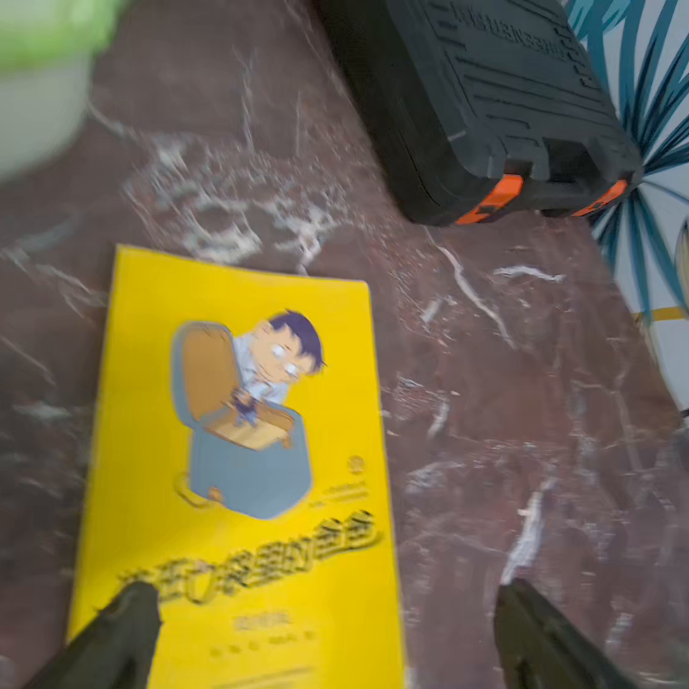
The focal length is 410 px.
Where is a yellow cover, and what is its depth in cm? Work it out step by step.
Location: (239, 509)
Opposite edges: (88, 489), (388, 489)
Span in the image = 388 - 88 = 300 px
Real span ≈ 15.5 cm
Distance = focal length · real span / span in the image = 410 · 15.5 / 300 = 21.2 cm
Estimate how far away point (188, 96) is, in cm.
28.4
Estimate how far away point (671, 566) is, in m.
0.401
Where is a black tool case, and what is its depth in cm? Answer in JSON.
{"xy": [487, 110], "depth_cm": 33.0}
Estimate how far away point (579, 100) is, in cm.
45.1
